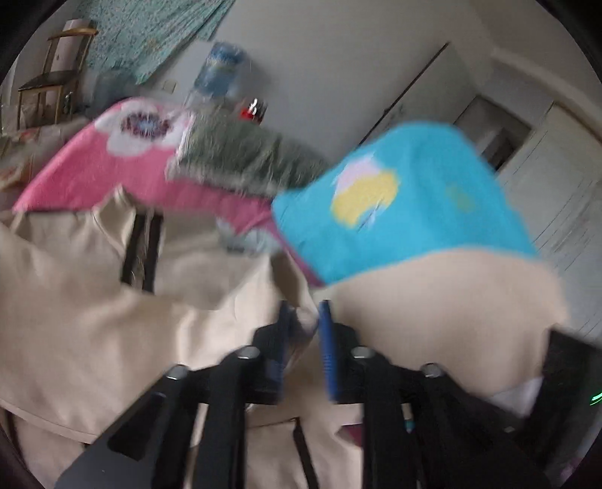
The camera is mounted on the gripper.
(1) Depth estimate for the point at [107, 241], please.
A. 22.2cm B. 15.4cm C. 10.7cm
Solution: A
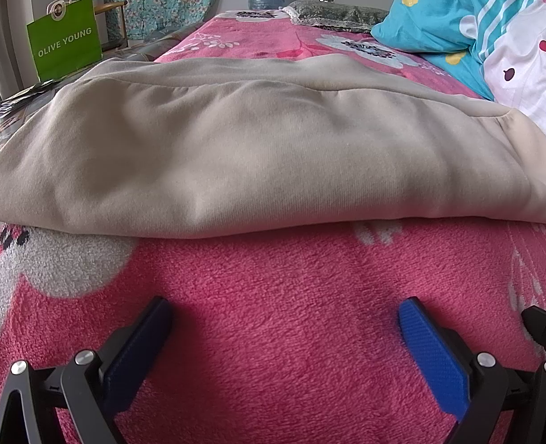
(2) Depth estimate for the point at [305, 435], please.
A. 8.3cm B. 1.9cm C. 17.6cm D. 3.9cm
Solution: A
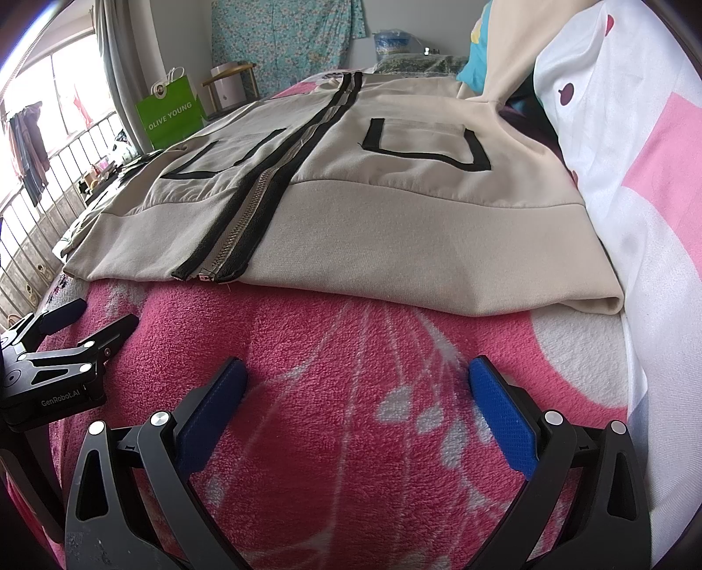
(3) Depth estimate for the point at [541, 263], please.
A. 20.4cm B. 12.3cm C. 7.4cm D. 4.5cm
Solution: B
